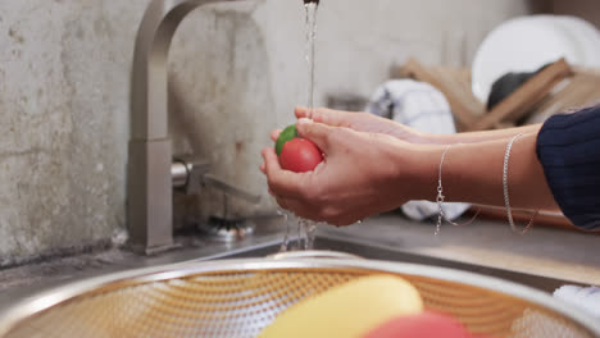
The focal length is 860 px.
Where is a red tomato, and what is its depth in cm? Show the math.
Position in the image: (300, 155)
Edge pixels: (280, 155), (322, 155)
Apparent span = 322 - 280 = 42 px
Real span ≈ 4.1 cm
Distance from the camera = focal length * real span / apparent span = 860 * 4.1 / 42 = 84.0 cm
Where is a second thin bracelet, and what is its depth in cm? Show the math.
Position in the image: (505, 188)
Edge pixels: (510, 138), (518, 233)
Apparent span = sqrt((518 - 510)^2 + (233 - 138)^2) = 95 px
Real span ≈ 8.2 cm
Distance from the camera = focal length * real span / apparent span = 860 * 8.2 / 95 = 74.2 cm
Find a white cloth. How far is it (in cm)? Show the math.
Position in the image: (422, 119)
Edge pixels: (404, 80), (450, 219)
Apparent span = sqrt((450 - 404)^2 + (219 - 80)^2) = 146 px
Real span ≈ 22.4 cm
Distance from the camera = focal length * real span / apparent span = 860 * 22.4 / 146 = 131.9 cm
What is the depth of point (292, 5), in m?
1.289
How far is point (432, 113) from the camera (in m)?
1.300
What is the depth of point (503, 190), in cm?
73.8
